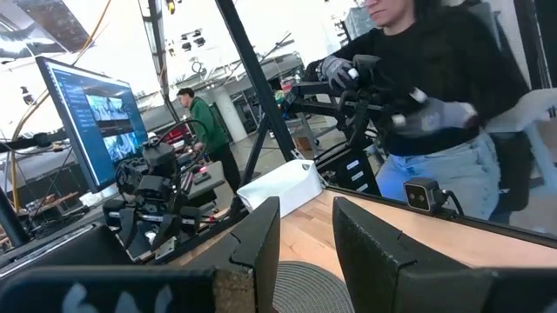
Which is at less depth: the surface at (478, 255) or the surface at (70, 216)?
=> The surface at (478, 255).
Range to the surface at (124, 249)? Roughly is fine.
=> About 23 in.
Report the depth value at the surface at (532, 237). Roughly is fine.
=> About 12 in.
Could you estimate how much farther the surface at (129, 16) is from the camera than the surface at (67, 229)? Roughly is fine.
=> About 98 in.
